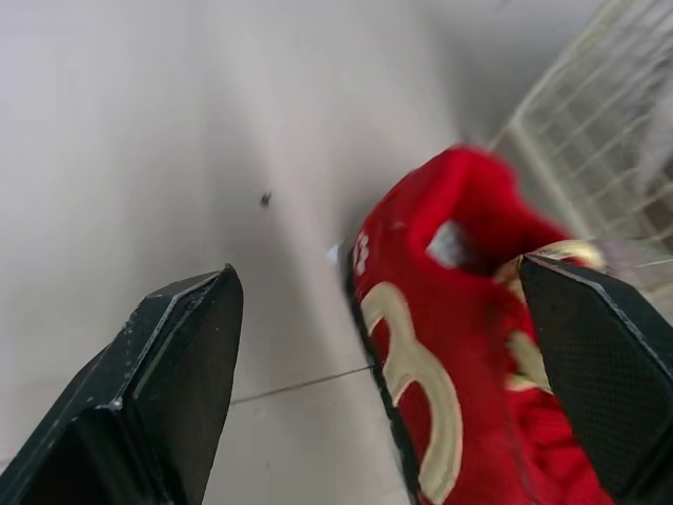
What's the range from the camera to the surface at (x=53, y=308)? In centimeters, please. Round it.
Roughly 13 cm
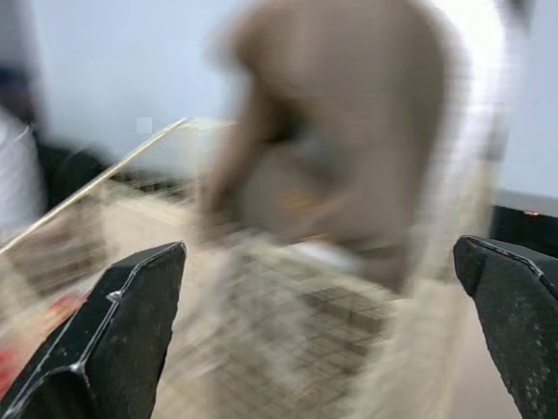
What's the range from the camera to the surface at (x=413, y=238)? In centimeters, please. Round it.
Roughly 14 cm
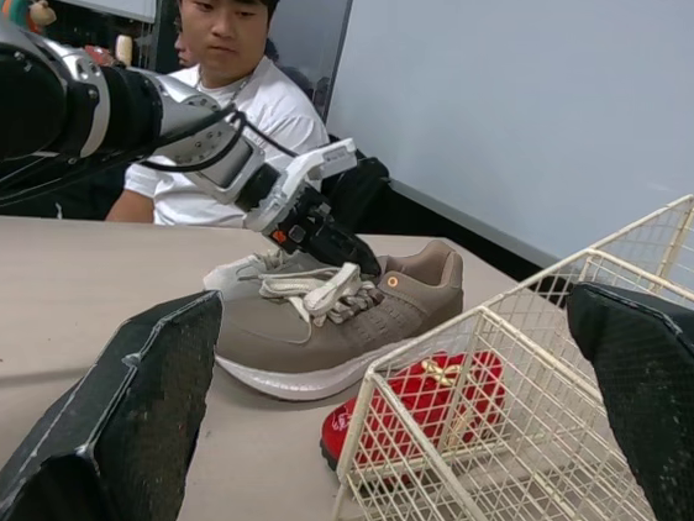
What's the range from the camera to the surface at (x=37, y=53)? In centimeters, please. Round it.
Roughly 24 cm
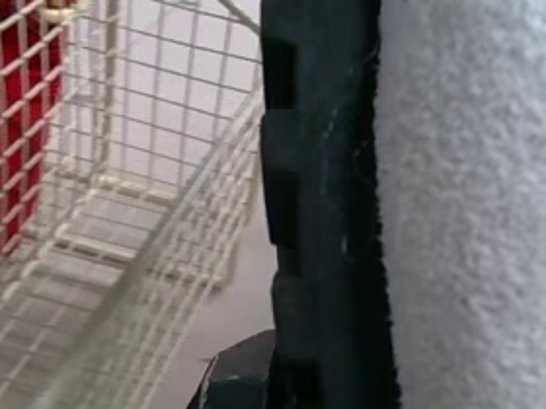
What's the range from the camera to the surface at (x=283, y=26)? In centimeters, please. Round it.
Roughly 6 cm
